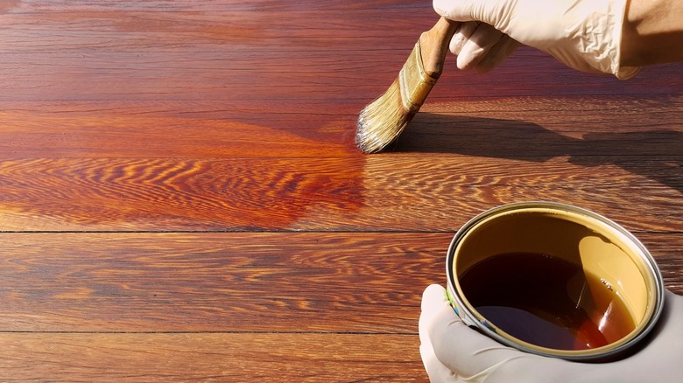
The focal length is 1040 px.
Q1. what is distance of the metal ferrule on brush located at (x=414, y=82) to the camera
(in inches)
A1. 28.3in

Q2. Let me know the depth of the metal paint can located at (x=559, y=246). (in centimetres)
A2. 54.7cm

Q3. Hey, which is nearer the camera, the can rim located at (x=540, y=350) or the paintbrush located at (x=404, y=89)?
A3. the can rim

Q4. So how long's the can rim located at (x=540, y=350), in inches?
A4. 4.1in

